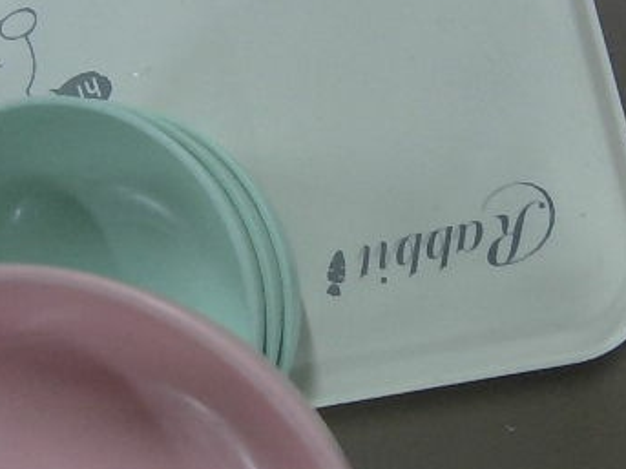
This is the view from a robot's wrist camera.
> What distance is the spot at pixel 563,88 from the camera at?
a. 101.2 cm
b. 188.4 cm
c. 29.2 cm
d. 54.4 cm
c
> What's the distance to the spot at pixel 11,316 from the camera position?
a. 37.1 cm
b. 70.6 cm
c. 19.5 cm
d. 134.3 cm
c
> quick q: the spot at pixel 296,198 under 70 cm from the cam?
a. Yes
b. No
a
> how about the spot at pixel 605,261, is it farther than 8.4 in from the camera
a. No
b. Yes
b
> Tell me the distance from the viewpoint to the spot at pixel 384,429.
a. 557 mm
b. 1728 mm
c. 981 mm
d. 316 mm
d
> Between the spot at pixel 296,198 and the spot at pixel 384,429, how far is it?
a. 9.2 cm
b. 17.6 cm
a
